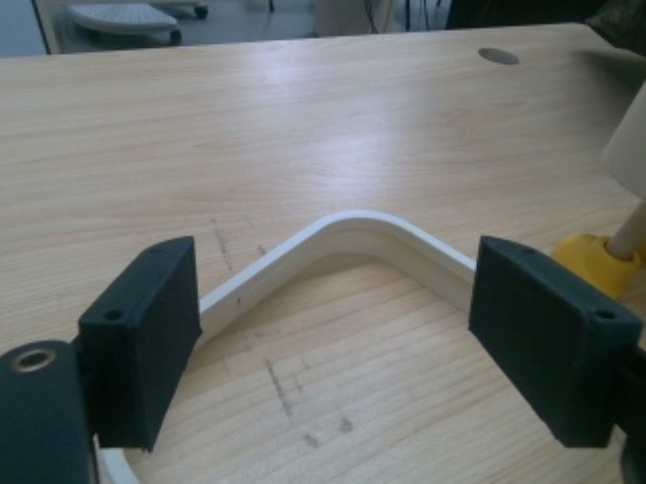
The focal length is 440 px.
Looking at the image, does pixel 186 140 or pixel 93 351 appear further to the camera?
pixel 186 140

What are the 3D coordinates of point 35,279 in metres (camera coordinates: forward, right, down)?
(0.213, -0.147, 0.019)

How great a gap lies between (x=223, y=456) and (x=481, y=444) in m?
0.108

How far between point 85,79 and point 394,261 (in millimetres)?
310

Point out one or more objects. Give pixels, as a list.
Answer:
- loose rim ring (348,230)

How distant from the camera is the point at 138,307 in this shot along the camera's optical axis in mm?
70

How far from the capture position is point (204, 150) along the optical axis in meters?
0.314

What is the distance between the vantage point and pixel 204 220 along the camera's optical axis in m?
0.261

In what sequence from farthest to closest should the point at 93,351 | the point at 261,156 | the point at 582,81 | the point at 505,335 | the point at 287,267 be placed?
1. the point at 582,81
2. the point at 261,156
3. the point at 287,267
4. the point at 505,335
5. the point at 93,351

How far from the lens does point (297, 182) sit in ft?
0.990

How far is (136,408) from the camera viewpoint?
68 millimetres

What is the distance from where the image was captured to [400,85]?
439 millimetres

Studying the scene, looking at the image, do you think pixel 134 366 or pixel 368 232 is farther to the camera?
pixel 368 232

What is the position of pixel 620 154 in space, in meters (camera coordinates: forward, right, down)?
(0.217, 0.141, -0.042)

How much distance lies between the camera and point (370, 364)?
209mm

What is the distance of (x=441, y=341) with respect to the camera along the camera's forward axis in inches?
8.82

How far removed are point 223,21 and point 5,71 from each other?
78.24 inches

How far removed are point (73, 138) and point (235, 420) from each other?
0.786 ft
